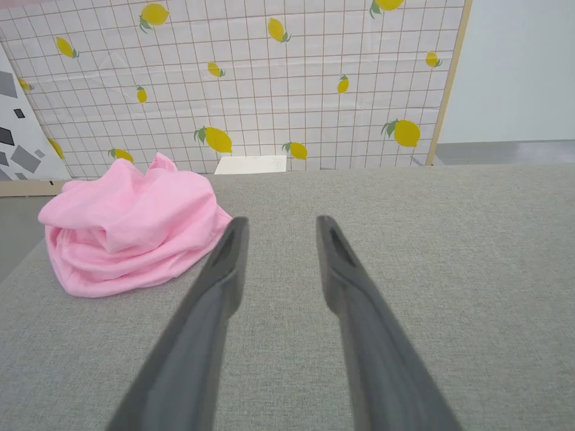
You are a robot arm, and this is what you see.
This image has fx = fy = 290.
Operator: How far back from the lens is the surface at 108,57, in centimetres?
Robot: 76.9 centimetres or so.
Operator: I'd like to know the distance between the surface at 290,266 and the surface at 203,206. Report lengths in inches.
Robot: That's roughly 4.2 inches.
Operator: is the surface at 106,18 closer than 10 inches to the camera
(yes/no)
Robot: no
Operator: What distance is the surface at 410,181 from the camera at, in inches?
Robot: 16.4 inches, roughly.
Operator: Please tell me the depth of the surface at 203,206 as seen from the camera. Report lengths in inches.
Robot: Roughly 11.5 inches from the viewpoint.
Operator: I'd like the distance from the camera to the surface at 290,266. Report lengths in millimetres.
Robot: That's 294 millimetres.
